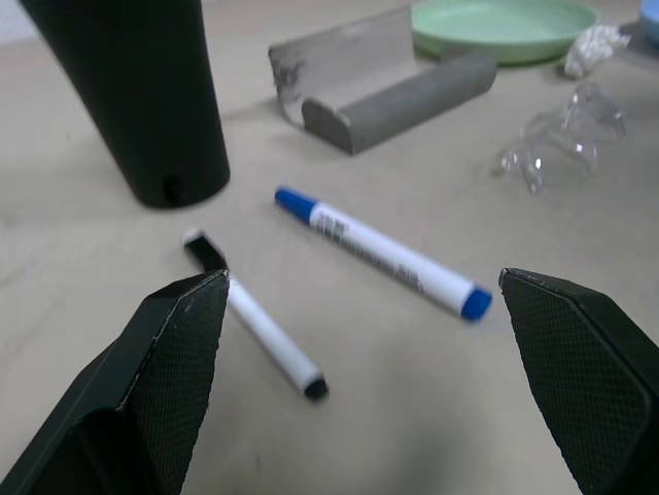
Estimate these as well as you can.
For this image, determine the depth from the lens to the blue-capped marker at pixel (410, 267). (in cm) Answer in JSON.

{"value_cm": 17.3}

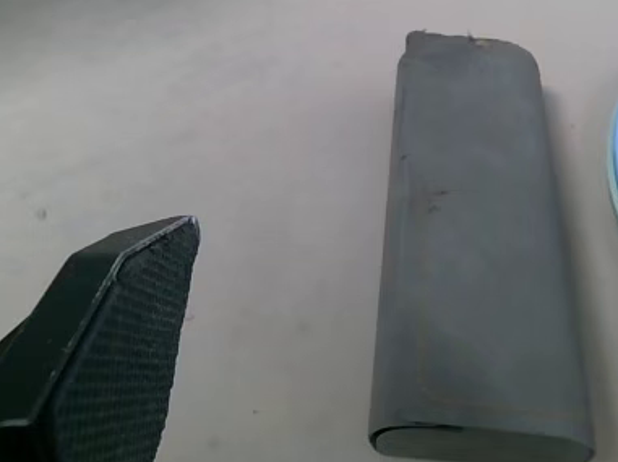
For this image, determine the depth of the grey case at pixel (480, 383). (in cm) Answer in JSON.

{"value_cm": 18.0}

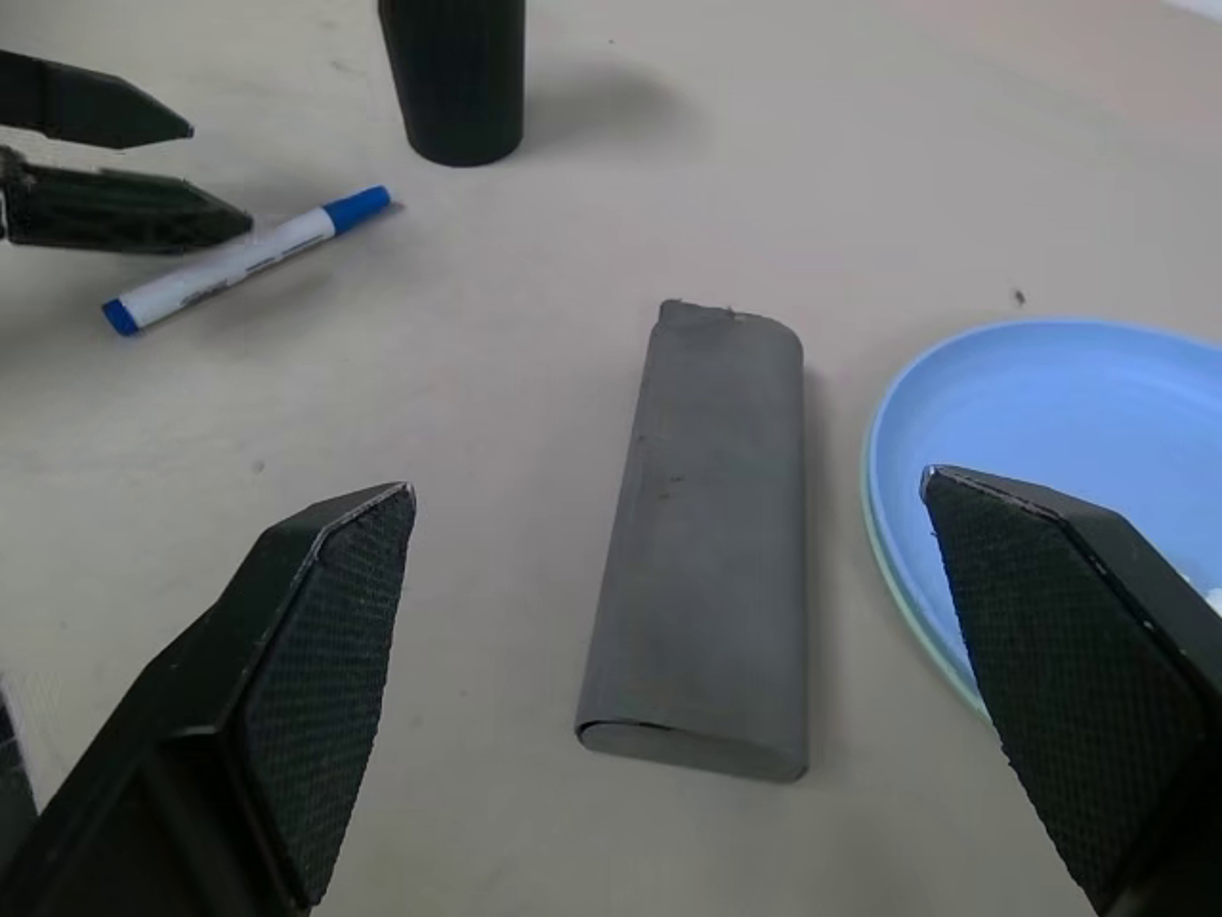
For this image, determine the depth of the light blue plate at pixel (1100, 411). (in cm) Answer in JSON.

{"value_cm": 27.7}

